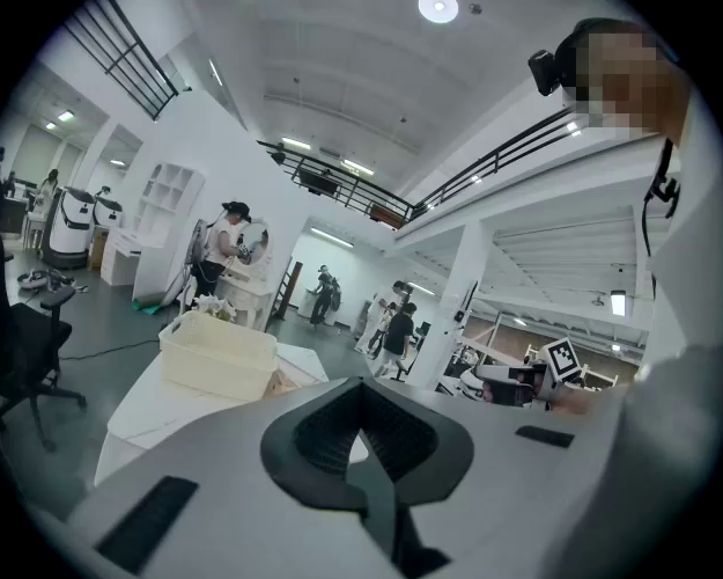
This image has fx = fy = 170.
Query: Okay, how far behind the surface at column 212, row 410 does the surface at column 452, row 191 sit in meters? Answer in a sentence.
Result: The front-to-back separation from the surface at column 212, row 410 back to the surface at column 452, row 191 is 2.58 metres.
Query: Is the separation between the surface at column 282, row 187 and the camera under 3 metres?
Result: Yes
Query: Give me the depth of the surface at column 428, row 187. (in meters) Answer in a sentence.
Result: The surface at column 428, row 187 lies at roughly 4.87 metres from the camera.
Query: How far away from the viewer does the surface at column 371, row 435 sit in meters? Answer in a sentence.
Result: The camera's distance to the surface at column 371, row 435 comes out to 0.09 metres.
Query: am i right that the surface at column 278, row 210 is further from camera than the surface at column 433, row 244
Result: No
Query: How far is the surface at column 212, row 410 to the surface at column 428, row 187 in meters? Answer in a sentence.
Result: The estimated distance from the surface at column 428, row 187 to the surface at column 212, row 410 is 6.29 metres.
